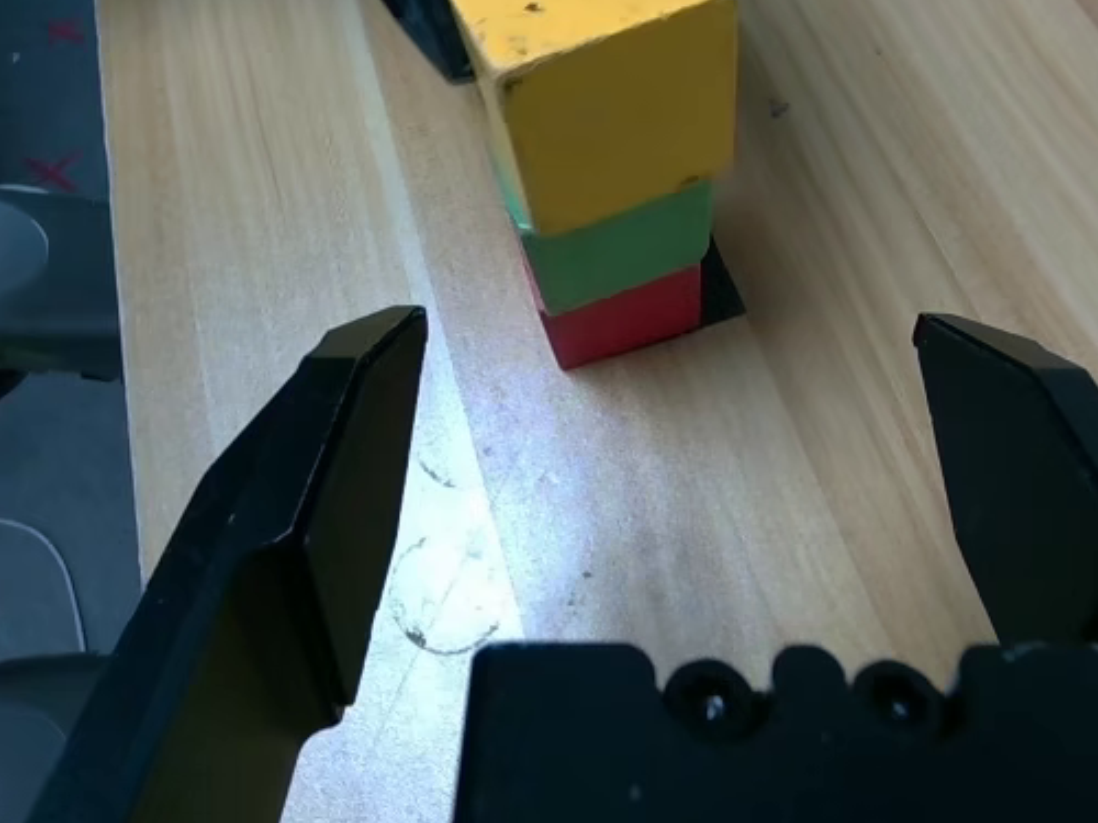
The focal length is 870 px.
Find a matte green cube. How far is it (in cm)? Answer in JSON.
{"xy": [651, 242], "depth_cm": 18.4}
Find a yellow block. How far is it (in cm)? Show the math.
Pixel: (598, 18)
Opposite edges: (482, 83), (734, 6)
Size in pixels = sqrt((734 - 482)**2 + (83 - 6)**2) = 264 px
Physical size ~ 4.0 cm
Depth = focal length * physical size / size in pixels = 870 * 4.0 / 264 = 13.2 cm
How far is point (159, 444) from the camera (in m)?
0.236
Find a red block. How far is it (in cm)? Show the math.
Pixel: (657, 310)
Opposite edges: (546, 336), (699, 303)
Size in pixels = sqrt((699 - 546)**2 + (336 - 303)**2) = 157 px
Physical size ~ 4.0 cm
Depth = focal length * physical size / size in pixels = 870 * 4.0 / 157 = 22.2 cm
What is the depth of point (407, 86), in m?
0.286
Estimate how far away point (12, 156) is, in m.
1.349
